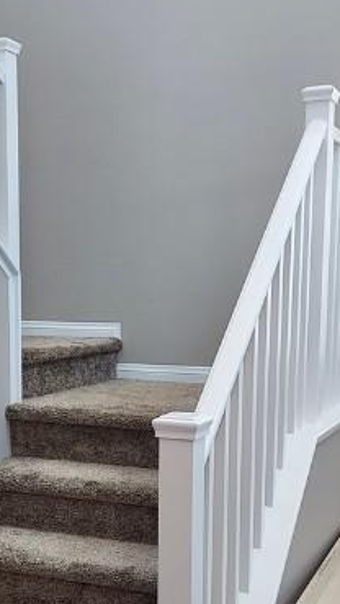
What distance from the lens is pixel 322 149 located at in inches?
110

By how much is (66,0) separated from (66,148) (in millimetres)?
608

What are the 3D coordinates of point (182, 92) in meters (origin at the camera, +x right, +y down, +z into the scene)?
(0.05, -0.84, 3.94)

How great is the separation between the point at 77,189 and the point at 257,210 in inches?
31.8

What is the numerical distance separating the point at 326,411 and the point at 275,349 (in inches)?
26.0

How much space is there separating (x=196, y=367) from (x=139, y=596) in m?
1.54

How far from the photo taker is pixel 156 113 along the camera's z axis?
398 centimetres

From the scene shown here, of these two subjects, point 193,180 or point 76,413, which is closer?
point 76,413

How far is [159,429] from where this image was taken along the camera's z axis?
1.83 meters

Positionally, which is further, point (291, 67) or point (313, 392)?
point (291, 67)

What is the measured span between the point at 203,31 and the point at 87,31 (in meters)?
0.52

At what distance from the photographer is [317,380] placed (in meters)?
2.85

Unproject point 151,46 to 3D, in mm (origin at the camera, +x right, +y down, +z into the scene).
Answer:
(-81, -1034, 3989)

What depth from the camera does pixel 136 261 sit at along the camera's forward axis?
158 inches

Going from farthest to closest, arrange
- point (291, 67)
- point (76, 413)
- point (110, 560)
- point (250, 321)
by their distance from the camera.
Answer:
1. point (291, 67)
2. point (76, 413)
3. point (110, 560)
4. point (250, 321)

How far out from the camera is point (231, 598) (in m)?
2.18

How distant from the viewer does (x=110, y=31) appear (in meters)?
4.06

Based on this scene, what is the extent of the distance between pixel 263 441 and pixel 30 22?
2.55 m

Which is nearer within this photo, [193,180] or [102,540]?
[102,540]

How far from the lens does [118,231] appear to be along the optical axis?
4.05m

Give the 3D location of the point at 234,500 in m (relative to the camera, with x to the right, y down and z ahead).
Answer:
(0.15, 0.46, 2.17)

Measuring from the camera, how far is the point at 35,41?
419 centimetres

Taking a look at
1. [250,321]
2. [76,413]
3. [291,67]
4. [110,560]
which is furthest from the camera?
[291,67]
